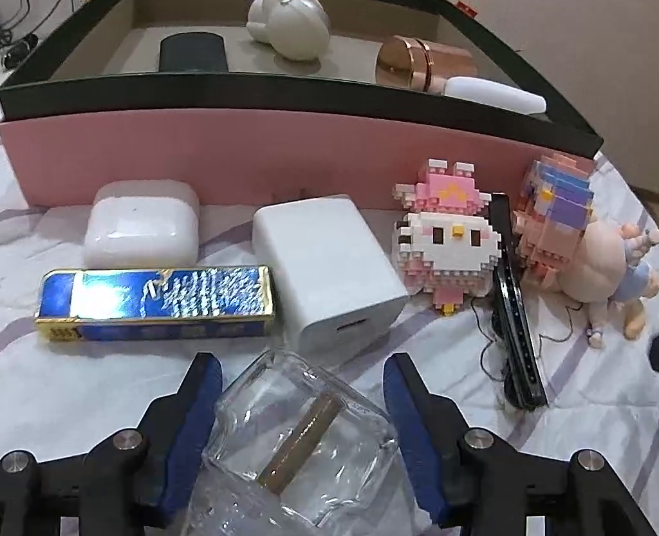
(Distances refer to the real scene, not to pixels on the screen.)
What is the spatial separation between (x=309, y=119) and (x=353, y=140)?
0.065 ft

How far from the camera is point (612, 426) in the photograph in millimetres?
130

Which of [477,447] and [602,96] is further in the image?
[602,96]

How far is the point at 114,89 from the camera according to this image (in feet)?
0.367

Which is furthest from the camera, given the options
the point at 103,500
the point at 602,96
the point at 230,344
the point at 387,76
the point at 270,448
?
the point at 602,96

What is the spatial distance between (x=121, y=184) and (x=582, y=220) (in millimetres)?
181

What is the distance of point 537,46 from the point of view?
1.124 metres

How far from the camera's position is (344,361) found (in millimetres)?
131

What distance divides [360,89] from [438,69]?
10.5cm

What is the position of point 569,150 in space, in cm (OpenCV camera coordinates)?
(12.2, -5.8, 16.7)

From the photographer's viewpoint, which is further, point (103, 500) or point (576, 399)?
point (576, 399)

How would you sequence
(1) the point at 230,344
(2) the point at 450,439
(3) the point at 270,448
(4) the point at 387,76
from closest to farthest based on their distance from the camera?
(2) the point at 450,439 < (3) the point at 270,448 < (1) the point at 230,344 < (4) the point at 387,76

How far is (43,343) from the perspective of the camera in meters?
0.105

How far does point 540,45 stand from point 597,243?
4.631 feet

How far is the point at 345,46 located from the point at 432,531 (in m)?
0.325

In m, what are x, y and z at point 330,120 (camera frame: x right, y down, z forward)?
(0.001, -0.054, 0.138)

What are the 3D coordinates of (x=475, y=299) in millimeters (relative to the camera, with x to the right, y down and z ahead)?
(62, 13, 159)

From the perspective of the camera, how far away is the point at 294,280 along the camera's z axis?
0.409 ft

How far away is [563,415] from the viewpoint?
131mm

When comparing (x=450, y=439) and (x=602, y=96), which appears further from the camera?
(x=602, y=96)

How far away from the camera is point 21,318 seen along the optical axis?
4.24 inches

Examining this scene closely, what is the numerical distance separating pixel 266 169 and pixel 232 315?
62 mm

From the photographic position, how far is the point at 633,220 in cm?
23.6
